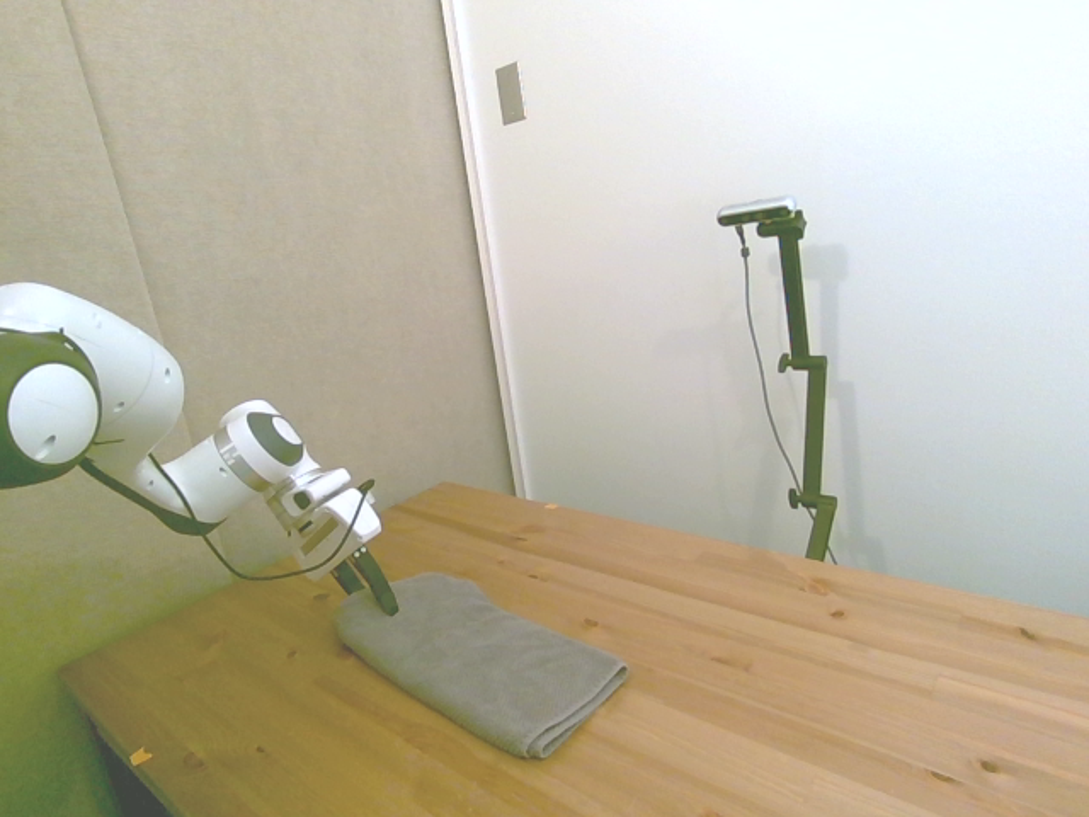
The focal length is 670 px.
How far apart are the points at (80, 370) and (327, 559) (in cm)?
50.5
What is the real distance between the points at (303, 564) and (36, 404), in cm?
58.6
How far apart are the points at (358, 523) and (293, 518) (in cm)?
10.2
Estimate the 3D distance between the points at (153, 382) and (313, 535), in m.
0.378
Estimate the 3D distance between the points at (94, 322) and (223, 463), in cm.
27.9
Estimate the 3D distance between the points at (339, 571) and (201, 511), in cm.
21.2
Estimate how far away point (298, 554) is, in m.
0.978
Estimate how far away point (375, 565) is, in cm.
91.2
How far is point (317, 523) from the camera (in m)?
0.912
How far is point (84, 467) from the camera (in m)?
0.665
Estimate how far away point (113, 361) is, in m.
0.577
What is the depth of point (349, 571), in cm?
95.8
